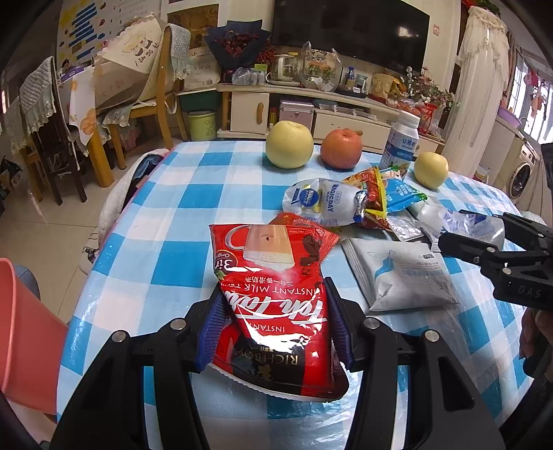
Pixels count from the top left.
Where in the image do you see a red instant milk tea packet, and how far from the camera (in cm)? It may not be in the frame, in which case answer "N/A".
(272, 273), 10.8 cm
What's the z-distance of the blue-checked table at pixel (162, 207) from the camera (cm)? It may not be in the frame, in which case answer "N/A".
25.2 cm
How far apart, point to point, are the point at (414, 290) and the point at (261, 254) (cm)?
15.9 cm
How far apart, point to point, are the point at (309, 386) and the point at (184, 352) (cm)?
5.6 cm
